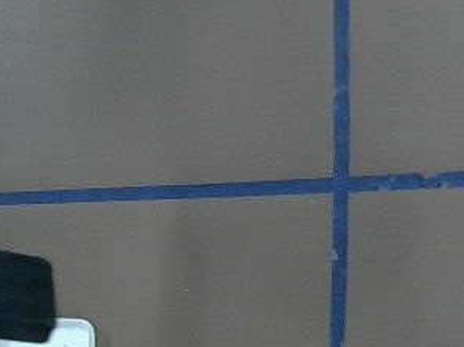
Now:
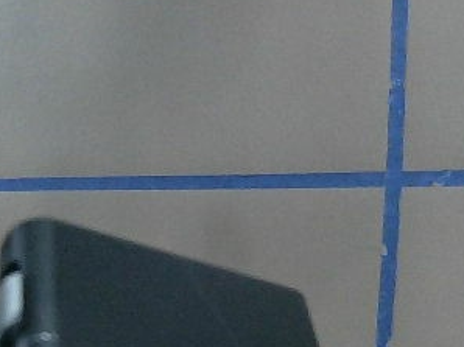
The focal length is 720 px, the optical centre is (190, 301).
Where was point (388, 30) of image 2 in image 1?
[331, 37]
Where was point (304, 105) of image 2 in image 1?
[252, 113]
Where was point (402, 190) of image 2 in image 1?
[350, 195]
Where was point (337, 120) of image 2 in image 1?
[284, 128]
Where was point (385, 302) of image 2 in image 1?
[337, 306]
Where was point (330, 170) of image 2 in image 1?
[280, 177]
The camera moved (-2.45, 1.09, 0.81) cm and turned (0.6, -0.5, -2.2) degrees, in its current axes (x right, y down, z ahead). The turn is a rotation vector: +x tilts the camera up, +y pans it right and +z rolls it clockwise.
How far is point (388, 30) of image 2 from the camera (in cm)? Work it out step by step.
Match in image 1: (331, 37)
Lens distortion: small
With the camera's turn undone = (331, 37) rotated by (-0.6, 0.5, 2.2) degrees = (347, 51)
Shift in x = 347 − 388 = -41 px
Pixels from centre = 347 − 190 = 157 px
Depth = (focal length × move right − pixels from centre × move ahead) / shift = (720 × (-2.45) − 157 × 0.81) / (-41) = (-1764 − 127.17) / (-41) = -1891.17 / (-41) = 46.1 cm
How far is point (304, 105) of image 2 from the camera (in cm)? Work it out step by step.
Match in image 1: (252, 113)
Lens distortion: small
With the camera's turn undone = (252, 113) rotated by (-0.6, 0.5, 2.2) degrees = (265, 124)
Shift in x = 265 − 304 = -39 px
Pixels from centre = 265 − 190 = 75 px
Depth = (focal length × move right − pixels from centre × move ahead) / shift = (720 × (-2.45) − 75 × 0.81) / (-39) = (-1764 − 60.75) / (-39) = -1824.75 / (-39) = 46.8 cm
